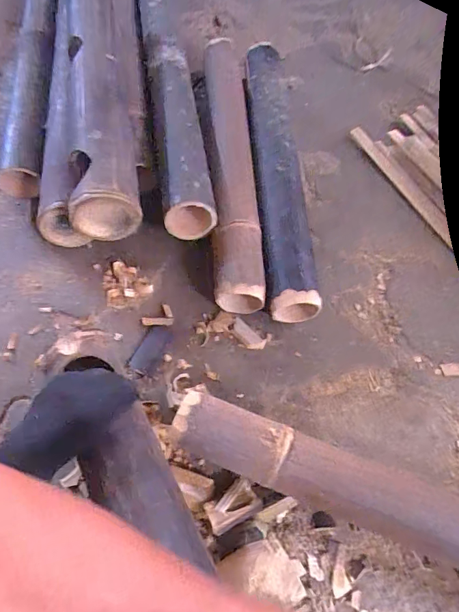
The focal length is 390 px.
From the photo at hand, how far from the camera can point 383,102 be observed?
0.81 metres

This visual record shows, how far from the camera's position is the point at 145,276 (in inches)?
22.80

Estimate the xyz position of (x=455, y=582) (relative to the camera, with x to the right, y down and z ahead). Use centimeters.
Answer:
(24.6, 30.1, 43.0)

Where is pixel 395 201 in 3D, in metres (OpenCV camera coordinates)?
(0.264, -0.166, 0.628)

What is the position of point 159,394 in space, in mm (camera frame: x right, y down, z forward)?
(-91, 114, 511)

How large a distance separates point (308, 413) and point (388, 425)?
0.10 metres

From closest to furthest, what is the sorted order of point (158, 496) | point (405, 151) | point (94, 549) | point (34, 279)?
point (94, 549), point (158, 496), point (34, 279), point (405, 151)

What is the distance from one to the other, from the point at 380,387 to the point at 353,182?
0.32m

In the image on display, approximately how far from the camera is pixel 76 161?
546 millimetres

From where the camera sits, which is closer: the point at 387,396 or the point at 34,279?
the point at 387,396

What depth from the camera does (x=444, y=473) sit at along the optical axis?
47.8cm

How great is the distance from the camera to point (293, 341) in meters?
0.54

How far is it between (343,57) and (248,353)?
0.69 meters

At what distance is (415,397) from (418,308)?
0.14 meters

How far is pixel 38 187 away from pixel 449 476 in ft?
2.30

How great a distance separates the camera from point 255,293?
50.5 centimetres

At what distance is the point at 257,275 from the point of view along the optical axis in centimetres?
51.5

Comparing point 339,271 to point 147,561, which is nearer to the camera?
point 147,561

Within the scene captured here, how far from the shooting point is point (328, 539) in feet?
1.45

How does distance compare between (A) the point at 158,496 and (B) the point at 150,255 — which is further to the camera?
(B) the point at 150,255

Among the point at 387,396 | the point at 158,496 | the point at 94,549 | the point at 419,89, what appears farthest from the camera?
the point at 419,89

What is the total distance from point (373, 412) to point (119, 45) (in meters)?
0.88

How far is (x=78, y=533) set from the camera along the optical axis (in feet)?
0.72
